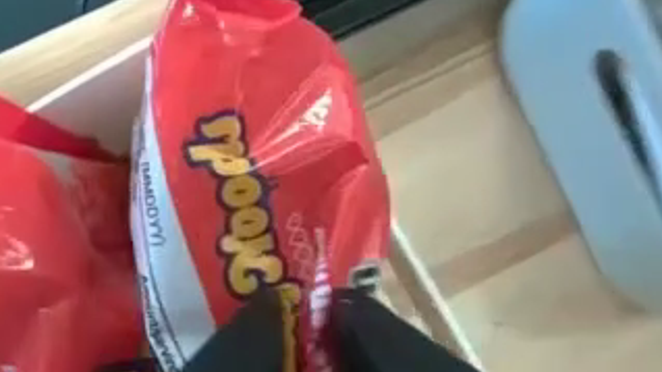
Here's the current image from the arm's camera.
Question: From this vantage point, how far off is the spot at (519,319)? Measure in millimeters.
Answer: 236 millimeters

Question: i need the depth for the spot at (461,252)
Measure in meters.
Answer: 0.235 meters

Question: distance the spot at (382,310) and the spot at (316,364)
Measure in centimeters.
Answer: 1.4 centimeters

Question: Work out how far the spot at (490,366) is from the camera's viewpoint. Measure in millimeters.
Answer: 233 millimeters

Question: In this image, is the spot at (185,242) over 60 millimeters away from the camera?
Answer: yes

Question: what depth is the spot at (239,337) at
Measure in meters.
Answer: 0.084 meters

